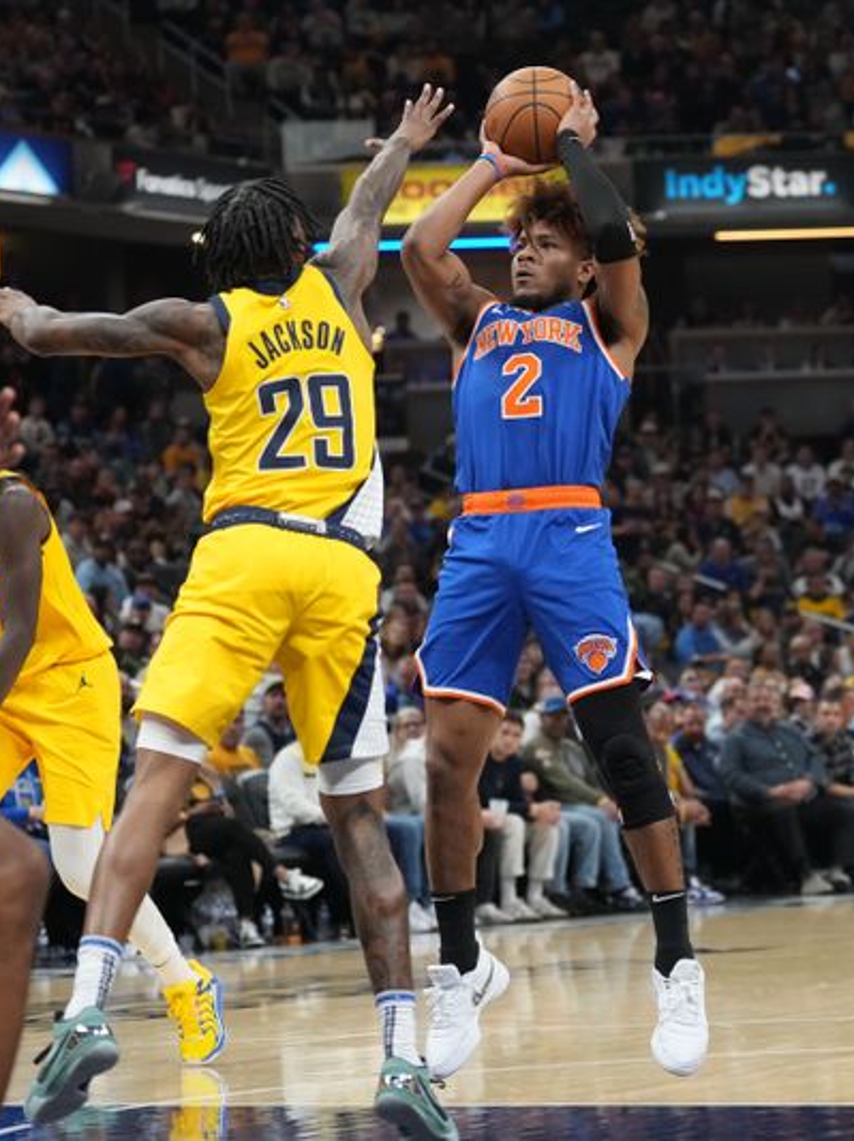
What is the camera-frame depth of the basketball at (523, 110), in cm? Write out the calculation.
Edge pixels: (544, 66), (521, 161)
Physical size across the line of sight ≈ 27.2 cm
Size in the image = √((544 − 521)² + (161 − 66)²) = 98 px
Focal length ≈ 2420 px
Distance = focal length × physical size / size in the image = 2420 × 27.2 / 98 = 671.7 cm
